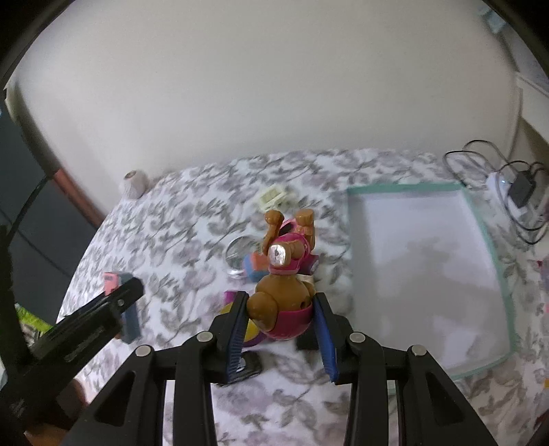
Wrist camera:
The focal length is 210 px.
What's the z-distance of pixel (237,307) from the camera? The camera sees pixel (237,307) at a depth of 9.7 centimeters.
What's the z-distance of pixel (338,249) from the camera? The camera sees pixel (338,249) at a depth of 29.1 centimeters.
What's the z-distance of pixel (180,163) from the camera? The camera sees pixel (180,163) at a depth of 62.7 centimeters.
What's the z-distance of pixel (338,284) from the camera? The camera sees pixel (338,284) at a depth of 26.1 centimeters.
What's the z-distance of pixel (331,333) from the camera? The camera sees pixel (331,333) at a depth of 7.7 centimeters.
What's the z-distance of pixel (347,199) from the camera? The camera sees pixel (347,199) at a depth of 32.3 centimeters.
